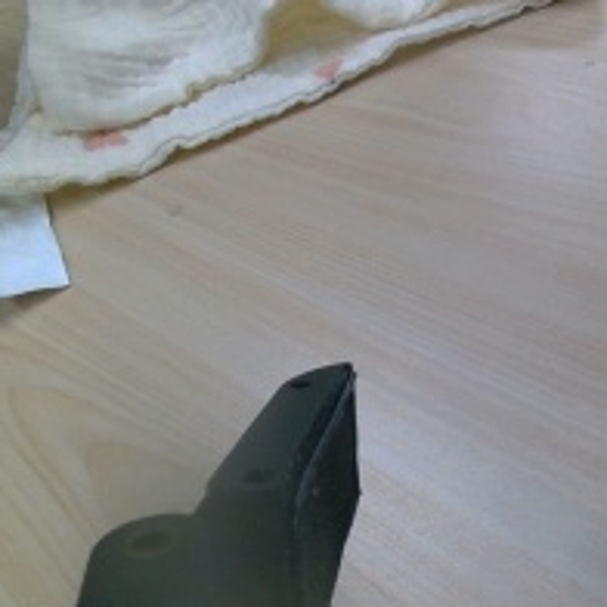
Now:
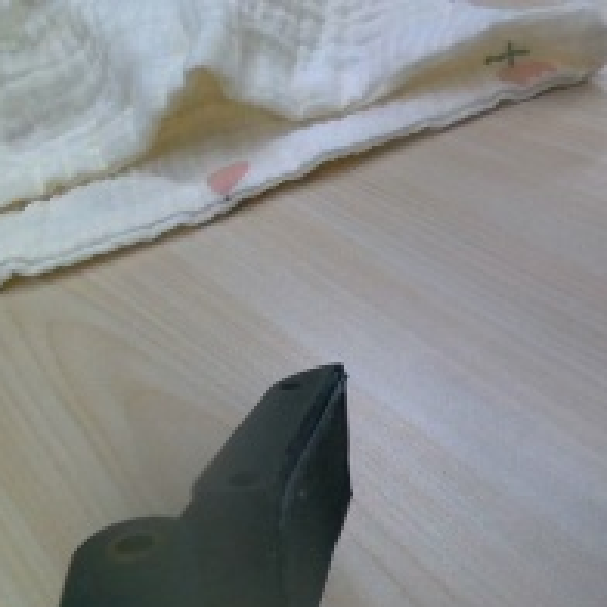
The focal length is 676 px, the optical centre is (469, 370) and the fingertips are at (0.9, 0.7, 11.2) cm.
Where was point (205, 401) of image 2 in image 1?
[163, 447]
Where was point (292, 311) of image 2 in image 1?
[235, 358]
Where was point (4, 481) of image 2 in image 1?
out of view
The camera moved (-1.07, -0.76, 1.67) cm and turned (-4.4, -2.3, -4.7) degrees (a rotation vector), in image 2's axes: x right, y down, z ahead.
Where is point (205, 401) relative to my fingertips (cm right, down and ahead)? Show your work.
In image 1: (163, 447)
Lens distortion: small
Corrected for the turn = (163, 447) rotated by (4.4, 2.3, 4.7) degrees = (193, 370)
Disparity in y = 370 - 401 = -31 px
Pixels from centre = 370 - 370 = 0 px
Depth = (focal length × move down - pixels from centre × move ahead) / disparity = (676 × (-0.76) - 0 × 1.67) / (-31) = (-513.76 - 0) / (-31) = -513.76 / (-31) = 16.6 cm
Right of the camera = (x - centre x) × depth / focal length = (205 - 469) × 16.6 / 676 = -6.5 cm
Down from the camera = (y - centre y) × depth / focal length = (401 - 370) × 16.6 / 676 = 0.8 cm
Offset = (right, down, depth) - fingertips = (-6.5, 0.8, 16.6) - (0.9, 0.7, 11.2) = (-7.4, 0.1, 5.4) cm
Would the fingertips close on that exact spot? no
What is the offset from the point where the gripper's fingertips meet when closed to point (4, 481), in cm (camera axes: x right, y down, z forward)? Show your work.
In image 1: out of view, so can't triangulate
Estimated depth ≈ 15.9 cm
Right of the camera ≈ -11.1 cm
Down from the camera ≈ 2.6 cm
Offset = (right, down, depth) - fingertips = (-11.1, 2.6, 15.9) - (0.9, 0.7, 11.2) = (-12.0, 1.9, 4.7) cm
Would the fingertips close on that exact spot? no
